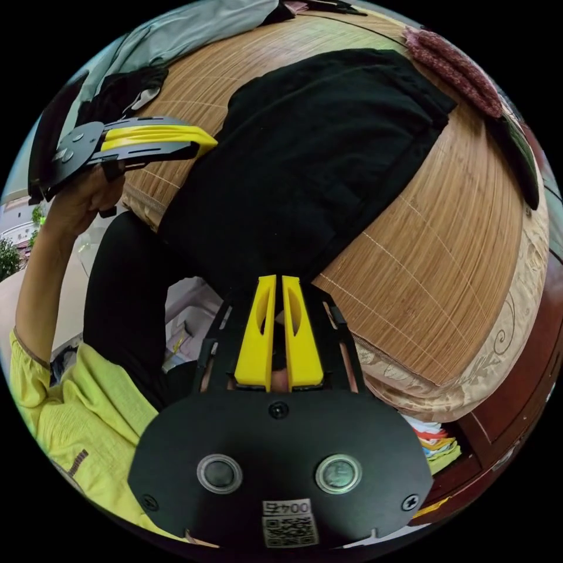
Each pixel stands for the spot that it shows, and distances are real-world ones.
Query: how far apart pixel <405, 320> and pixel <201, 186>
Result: The vector from pixel <405, 320> to pixel <201, 186> has a length of 30.9 centimeters.
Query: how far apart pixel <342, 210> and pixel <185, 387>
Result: The vector from pixel <342, 210> to pixel <185, 387> has a length of 43.3 centimeters.
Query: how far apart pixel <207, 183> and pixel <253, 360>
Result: The vector from pixel <207, 183> to pixel <253, 360> has a length of 18.3 centimeters.
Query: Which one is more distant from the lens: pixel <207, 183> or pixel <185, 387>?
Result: In terms of distance to the camera, between pixel <207, 183> and pixel <185, 387> the larger belongs to pixel <185, 387>.
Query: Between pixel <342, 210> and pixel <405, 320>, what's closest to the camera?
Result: Between pixel <342, 210> and pixel <405, 320>, the one that comes first in depth is pixel <342, 210>.
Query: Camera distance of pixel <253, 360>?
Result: Pixel <253, 360> sits 6.5 centimeters from the camera.
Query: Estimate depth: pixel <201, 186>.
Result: In this image, the depth of pixel <201, 186> is roughly 15.1 centimeters.
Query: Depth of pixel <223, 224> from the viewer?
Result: The distance from the camera to pixel <223, 224> comes out to 16.3 centimeters.
